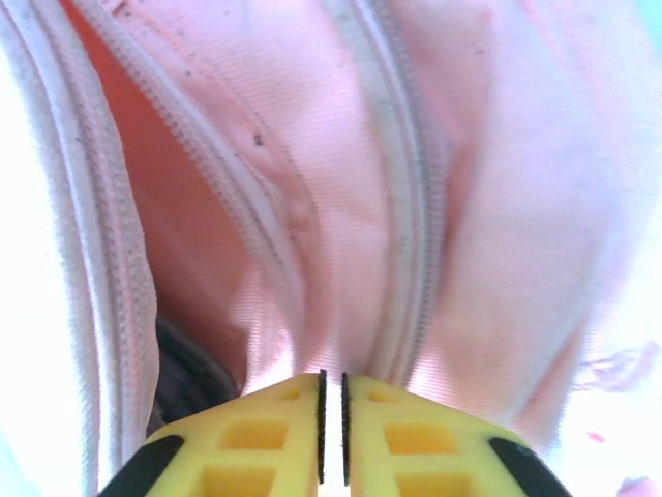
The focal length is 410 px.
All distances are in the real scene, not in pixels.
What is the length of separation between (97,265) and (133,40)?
0.044m

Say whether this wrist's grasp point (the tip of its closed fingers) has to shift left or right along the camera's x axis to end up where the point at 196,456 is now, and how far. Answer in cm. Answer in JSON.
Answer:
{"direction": "left", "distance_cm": 2.1}

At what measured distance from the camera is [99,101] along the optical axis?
7.1cm

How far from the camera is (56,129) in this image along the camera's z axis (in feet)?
0.216

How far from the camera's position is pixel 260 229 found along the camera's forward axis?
0.283 ft

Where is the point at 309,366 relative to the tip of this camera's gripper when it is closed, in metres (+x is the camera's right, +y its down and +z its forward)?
(-0.006, -0.005, 0.005)

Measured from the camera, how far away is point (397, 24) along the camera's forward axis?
0.237 feet

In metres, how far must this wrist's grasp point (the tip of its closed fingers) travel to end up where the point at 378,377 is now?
0.011

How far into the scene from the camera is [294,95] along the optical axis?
0.255 ft

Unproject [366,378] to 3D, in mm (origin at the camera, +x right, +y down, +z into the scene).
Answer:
(8, 28, 86)

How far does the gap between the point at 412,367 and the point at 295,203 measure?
4.7 cm

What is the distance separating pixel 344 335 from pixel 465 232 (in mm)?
35

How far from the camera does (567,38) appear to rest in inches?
2.85

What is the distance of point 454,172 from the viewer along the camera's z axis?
0.272 feet

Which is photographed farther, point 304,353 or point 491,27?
point 304,353

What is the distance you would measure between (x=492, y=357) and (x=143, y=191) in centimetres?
8.9

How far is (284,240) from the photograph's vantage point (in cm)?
9.0

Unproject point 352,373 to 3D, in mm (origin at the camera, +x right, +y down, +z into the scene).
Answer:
(5, 29, 96)

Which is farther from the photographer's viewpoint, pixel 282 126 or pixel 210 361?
pixel 210 361

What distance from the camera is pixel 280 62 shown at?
7.6 centimetres

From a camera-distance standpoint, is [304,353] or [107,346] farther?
[304,353]

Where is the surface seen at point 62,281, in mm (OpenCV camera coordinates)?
(-47, 6, 71)

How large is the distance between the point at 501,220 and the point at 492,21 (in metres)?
0.037
